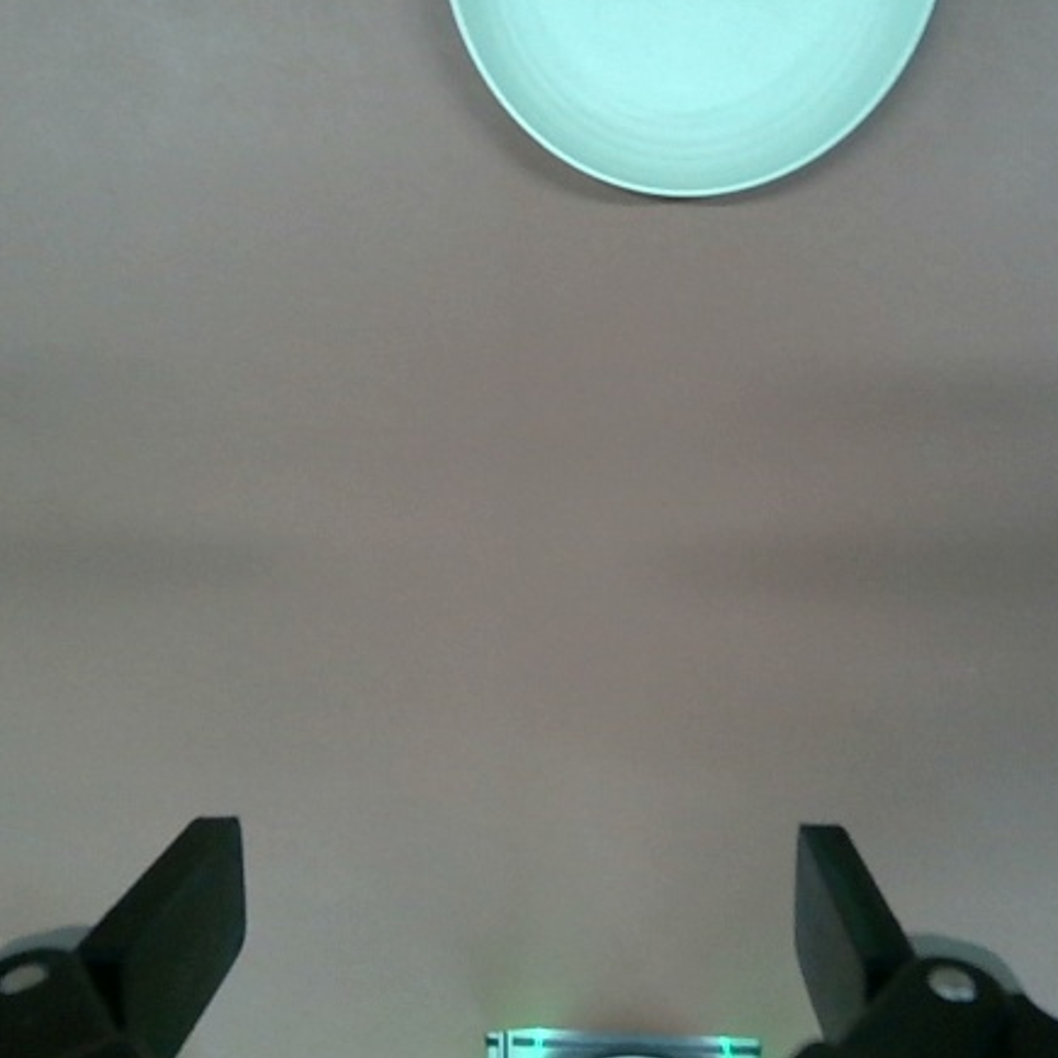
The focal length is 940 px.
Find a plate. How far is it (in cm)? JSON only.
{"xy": [684, 54], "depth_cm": 45.1}
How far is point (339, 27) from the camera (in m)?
0.453
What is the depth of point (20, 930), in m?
0.644
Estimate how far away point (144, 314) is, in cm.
50.2
